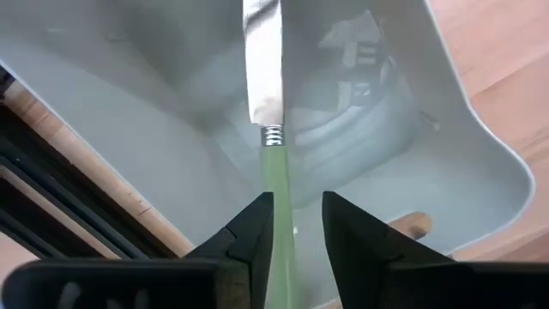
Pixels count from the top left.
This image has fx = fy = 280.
**Question:** Camera distance of the surface at (494, 62)? Reply in plain English.
**Answer:** About 0.164 m from the camera.

**Question:** Camera distance of the surface at (437, 199)? Reply in plain English.
**Answer:** About 0.150 m from the camera.

**Question:** Camera distance of the bin @ (480, 172)? Reply in plain English.
**Answer:** About 0.133 m from the camera.

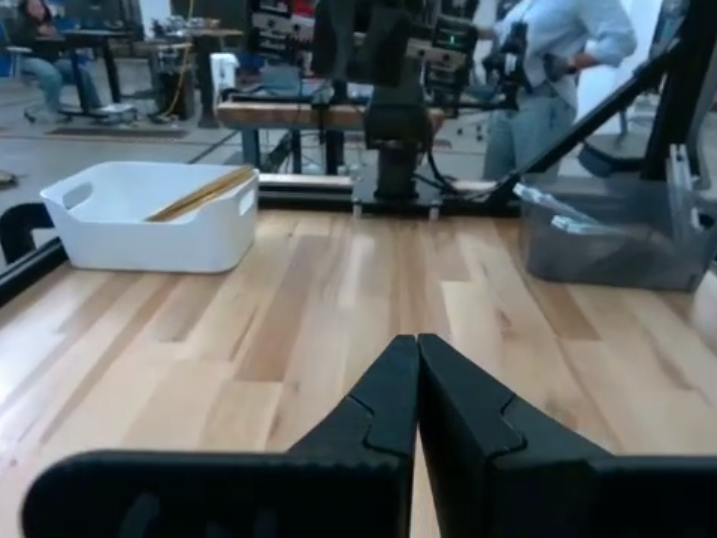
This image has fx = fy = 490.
**Question:** Camera distance of the surface at (418, 401)? Reply in plain English.
**Answer:** About 0.082 m from the camera.

**Question:** Camera distance of the surface at (147, 360)? Reply in plain English.
**Answer:** About 0.381 m from the camera.

**Question:** Camera distance of the surface at (608, 280)? Reply in plain English.
**Answer:** About 0.498 m from the camera.

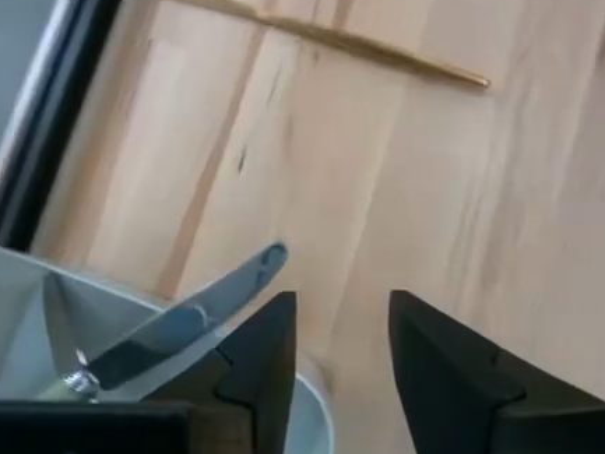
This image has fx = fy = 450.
**Question:** Camera distance of the silver knife @ (172, 321)? Reply in plain English.
**Answer:** About 0.195 m from the camera.

**Question:** Camera distance of the surface at (323, 55)? Reply in plain English.
**Answer:** About 0.257 m from the camera.

**Question:** Camera distance of the surface at (586, 87)? Reply in plain English.
**Answer:** About 0.234 m from the camera.

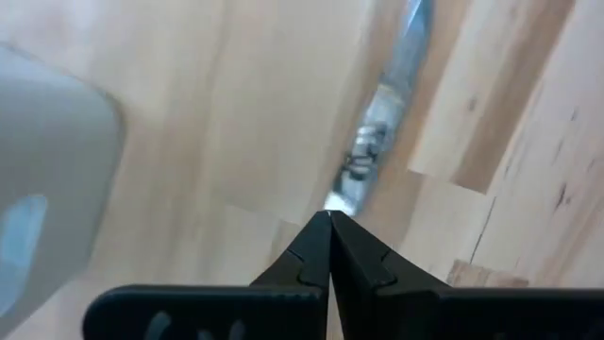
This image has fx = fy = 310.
**Question:** Camera distance of the silver utensil @ (377, 142)? Reply in plain English.
**Answer:** About 0.158 m from the camera.

**Question:** Camera distance of the surface at (235, 185)? Reply in plain English.
**Answer:** About 0.168 m from the camera.

**Question:** Camera distance of the surface at (125, 322)? Reply in plain English.
**Answer:** About 0.035 m from the camera.

